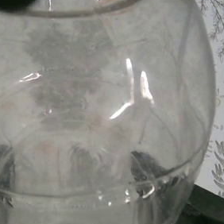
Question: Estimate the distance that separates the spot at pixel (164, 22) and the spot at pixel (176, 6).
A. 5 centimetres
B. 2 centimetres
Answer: B

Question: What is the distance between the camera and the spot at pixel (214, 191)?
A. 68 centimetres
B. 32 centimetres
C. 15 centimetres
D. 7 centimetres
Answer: B

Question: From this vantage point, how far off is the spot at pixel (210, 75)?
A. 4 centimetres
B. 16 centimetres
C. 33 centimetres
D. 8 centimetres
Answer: C

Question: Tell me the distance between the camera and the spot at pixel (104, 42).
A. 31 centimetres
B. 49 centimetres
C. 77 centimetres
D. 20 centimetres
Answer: A

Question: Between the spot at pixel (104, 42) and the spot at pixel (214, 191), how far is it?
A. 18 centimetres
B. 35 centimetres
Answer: A

